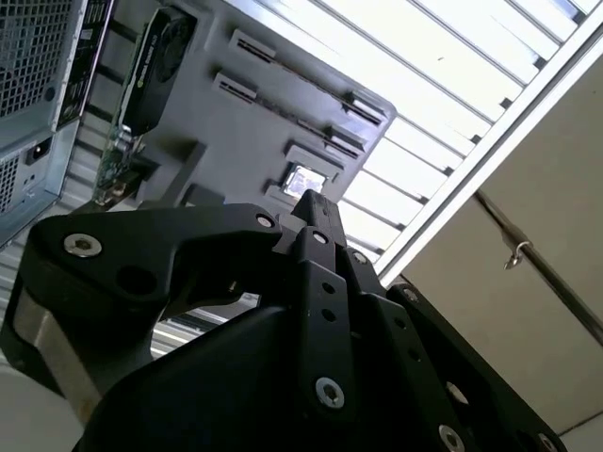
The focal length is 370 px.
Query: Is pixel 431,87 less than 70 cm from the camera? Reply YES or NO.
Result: YES
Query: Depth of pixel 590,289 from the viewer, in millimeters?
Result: 1603 mm from the camera.
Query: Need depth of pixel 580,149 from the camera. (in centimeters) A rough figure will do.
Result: Looks like 124 cm.
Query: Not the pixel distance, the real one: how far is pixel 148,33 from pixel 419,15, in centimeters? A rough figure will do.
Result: About 21 cm.
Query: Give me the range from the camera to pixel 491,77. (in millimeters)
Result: Pixel 491,77 sits about 337 mm away.
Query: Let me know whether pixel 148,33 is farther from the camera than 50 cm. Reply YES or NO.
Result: NO
